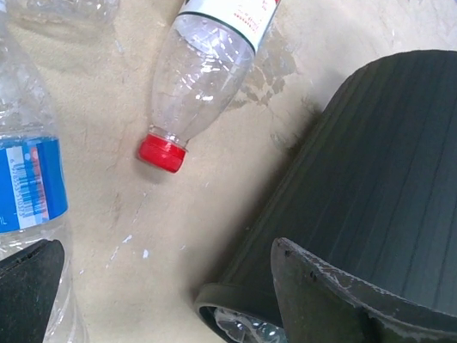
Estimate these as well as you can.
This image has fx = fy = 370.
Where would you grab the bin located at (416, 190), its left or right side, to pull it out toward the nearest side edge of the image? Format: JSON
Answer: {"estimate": "right"}
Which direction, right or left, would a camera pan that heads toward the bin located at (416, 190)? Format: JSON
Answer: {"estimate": "right"}
